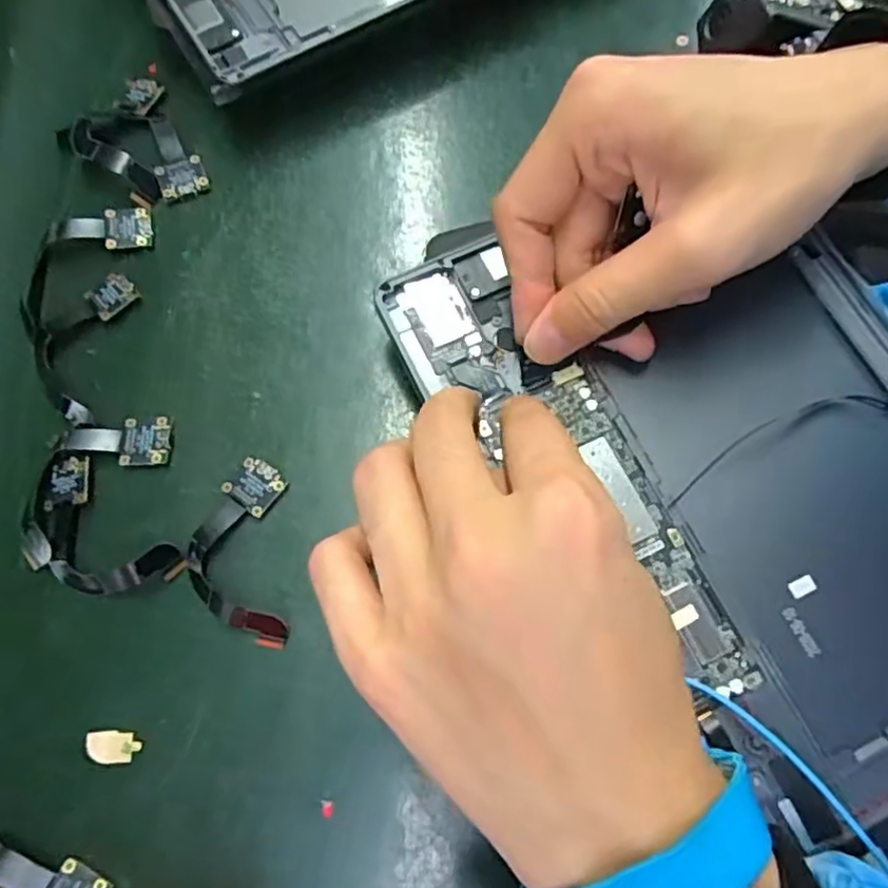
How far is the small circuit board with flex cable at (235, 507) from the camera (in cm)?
24.9
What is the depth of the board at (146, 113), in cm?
29.9
